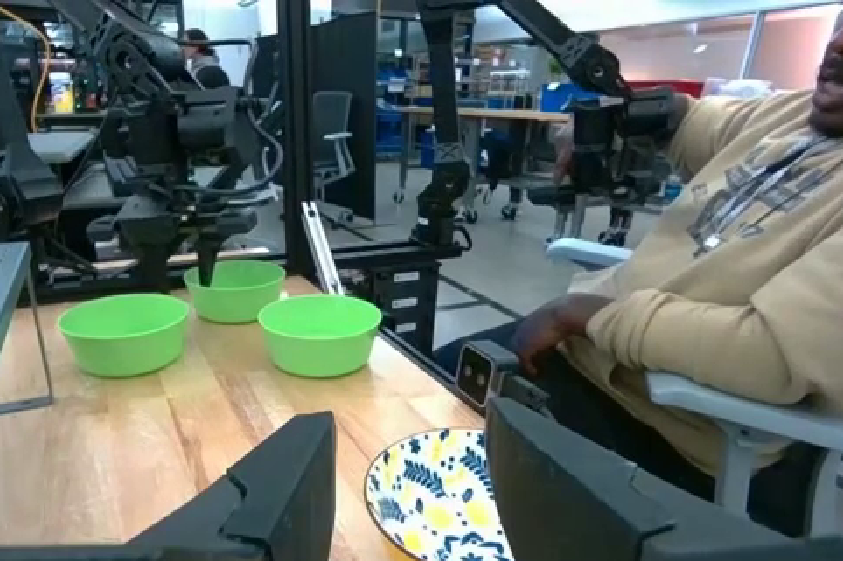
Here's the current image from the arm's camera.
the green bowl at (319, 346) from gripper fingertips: 39.5 cm
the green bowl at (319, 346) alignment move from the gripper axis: 4.1 cm left; 13.8 cm down
